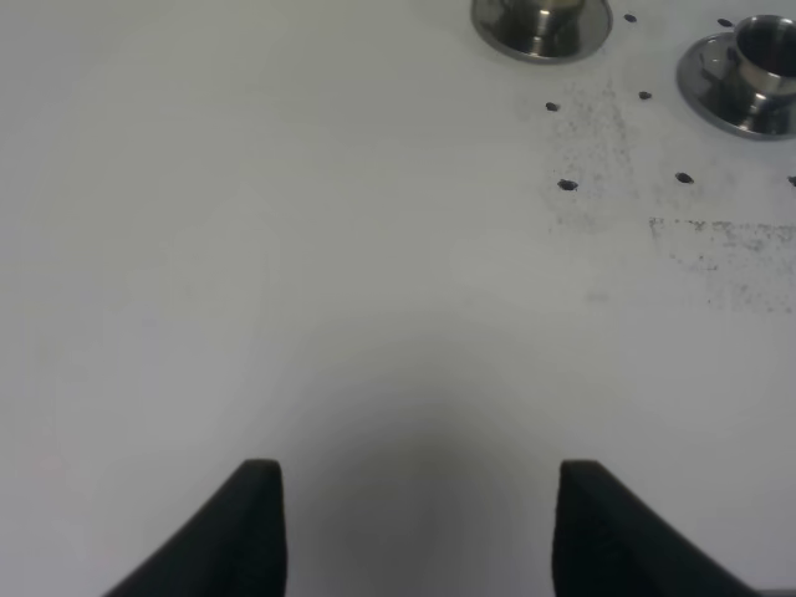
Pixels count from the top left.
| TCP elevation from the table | 183 millimeters |
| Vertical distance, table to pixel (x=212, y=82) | 0 millimeters |
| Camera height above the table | 300 millimeters |
